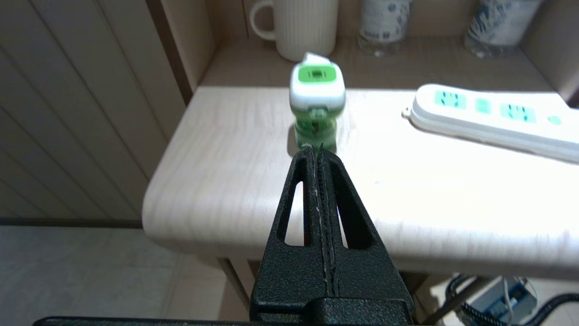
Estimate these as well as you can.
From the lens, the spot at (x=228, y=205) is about 29 cm away.
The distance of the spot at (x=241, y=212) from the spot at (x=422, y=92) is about 24 cm.
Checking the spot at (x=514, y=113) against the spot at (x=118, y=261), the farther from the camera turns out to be the spot at (x=118, y=261).
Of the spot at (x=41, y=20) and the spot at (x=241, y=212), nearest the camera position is the spot at (x=241, y=212).
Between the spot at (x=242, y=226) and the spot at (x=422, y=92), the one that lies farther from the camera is the spot at (x=422, y=92).
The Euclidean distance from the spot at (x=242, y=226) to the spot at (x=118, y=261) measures 104 cm.
